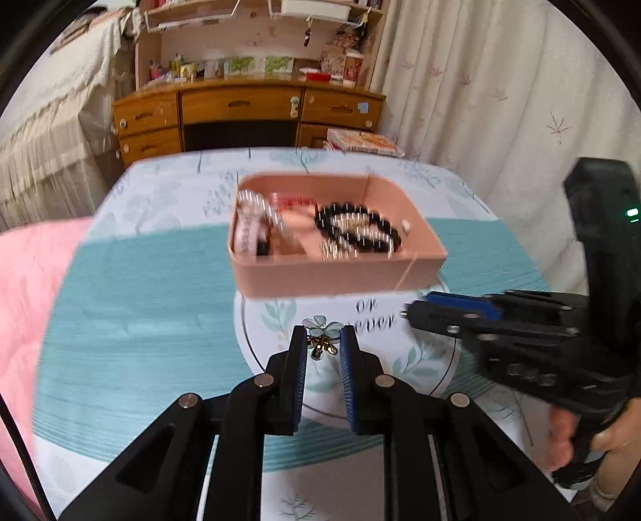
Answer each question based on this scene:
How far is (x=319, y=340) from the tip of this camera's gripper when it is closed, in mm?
5

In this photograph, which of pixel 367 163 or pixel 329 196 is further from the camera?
pixel 367 163

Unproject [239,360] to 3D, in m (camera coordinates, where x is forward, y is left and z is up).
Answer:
(0.161, 0.056, -0.063)

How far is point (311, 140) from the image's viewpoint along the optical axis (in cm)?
95.0

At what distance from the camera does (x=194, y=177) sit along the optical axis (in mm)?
304

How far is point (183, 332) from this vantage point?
16.5cm

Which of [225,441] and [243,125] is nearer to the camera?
[225,441]

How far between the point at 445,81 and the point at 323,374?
859mm

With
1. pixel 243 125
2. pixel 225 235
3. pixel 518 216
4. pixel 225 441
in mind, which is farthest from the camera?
pixel 243 125

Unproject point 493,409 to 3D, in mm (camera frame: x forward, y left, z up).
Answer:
(150, -154, -121)

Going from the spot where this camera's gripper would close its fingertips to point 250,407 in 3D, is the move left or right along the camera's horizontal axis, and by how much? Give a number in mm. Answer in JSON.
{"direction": "left", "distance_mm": 19}

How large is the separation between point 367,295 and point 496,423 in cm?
17.3

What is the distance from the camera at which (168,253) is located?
212 millimetres

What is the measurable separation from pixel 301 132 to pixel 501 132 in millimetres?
771

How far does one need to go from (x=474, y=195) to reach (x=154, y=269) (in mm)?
544

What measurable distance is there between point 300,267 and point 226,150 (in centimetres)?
32.0

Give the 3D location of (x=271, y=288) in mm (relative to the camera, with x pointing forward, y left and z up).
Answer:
(186, 36, -12)

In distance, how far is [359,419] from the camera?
0.061 meters

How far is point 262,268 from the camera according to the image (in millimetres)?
167

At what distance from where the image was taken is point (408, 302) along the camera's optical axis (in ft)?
0.707

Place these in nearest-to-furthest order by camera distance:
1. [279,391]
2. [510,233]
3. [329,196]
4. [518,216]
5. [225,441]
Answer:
[225,441] → [279,391] → [329,196] → [510,233] → [518,216]

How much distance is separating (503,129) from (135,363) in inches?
30.33

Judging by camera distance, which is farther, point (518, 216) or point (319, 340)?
point (518, 216)

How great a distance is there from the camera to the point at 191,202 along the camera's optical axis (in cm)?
26.7

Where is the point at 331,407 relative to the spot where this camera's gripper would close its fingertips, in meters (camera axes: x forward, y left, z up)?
(0.017, -0.009, -0.057)

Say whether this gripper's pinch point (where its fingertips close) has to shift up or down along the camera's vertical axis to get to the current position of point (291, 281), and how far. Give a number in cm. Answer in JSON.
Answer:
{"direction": "up", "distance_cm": 2.8}

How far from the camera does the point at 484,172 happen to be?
492 mm
